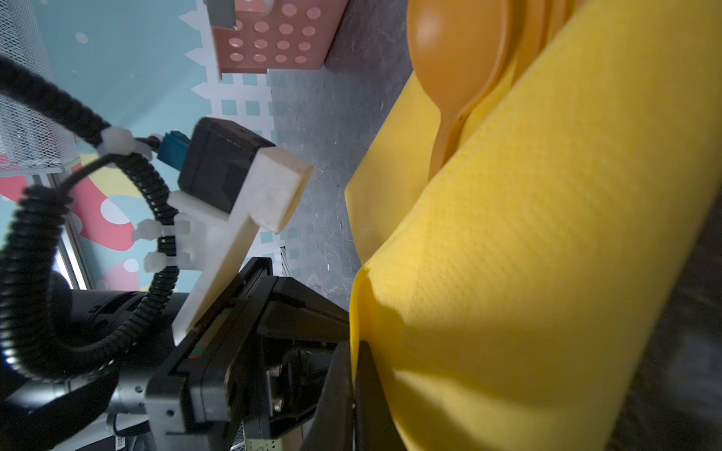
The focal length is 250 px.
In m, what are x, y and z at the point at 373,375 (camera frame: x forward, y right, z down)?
(0.075, 0.006, 0.044)

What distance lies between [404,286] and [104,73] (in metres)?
0.680

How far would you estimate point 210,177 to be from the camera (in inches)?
4.03

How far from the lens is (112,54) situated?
471 millimetres

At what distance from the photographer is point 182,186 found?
4.08 inches

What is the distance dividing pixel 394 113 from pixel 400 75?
16mm

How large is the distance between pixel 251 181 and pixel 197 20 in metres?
0.607

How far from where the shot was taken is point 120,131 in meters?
0.092

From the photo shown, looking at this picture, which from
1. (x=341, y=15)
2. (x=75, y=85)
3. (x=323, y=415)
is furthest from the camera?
(x=75, y=85)

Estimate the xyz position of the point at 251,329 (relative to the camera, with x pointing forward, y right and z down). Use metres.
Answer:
(0.111, -0.045, 0.047)

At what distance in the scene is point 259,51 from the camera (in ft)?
0.590

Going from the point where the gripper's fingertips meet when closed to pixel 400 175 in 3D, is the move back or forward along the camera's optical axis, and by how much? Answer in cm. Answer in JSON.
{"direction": "forward", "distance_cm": 3.8}

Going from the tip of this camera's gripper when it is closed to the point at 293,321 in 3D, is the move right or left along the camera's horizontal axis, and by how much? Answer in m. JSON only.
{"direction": "left", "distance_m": 0.029}

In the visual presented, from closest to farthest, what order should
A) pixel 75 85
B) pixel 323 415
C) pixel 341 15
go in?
pixel 323 415
pixel 341 15
pixel 75 85

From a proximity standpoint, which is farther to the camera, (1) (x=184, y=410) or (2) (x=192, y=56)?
(2) (x=192, y=56)

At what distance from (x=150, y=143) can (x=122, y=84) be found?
567mm

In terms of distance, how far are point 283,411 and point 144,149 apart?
132 millimetres

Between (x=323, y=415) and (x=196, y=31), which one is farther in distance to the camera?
(x=196, y=31)

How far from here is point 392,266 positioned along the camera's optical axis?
0.286 ft

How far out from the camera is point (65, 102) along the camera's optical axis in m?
0.083

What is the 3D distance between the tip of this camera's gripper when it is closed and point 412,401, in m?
0.024

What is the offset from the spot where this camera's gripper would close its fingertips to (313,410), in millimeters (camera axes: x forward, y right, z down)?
(41, -21, 48)

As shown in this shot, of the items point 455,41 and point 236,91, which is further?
point 236,91

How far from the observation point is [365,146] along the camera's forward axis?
6.61 inches

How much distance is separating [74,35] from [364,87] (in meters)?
0.621

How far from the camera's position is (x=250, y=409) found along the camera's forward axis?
0.410 feet

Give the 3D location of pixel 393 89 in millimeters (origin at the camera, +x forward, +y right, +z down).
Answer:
(130, 20, -61)
